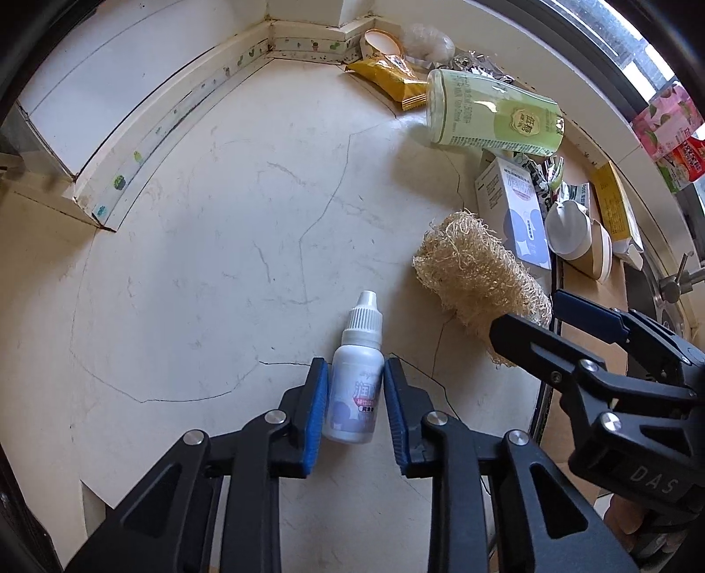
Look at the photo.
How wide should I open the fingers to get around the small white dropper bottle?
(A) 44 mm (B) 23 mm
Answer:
B
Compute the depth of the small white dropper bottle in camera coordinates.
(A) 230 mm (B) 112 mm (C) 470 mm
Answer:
B
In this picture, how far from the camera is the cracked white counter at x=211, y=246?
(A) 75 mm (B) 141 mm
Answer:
B
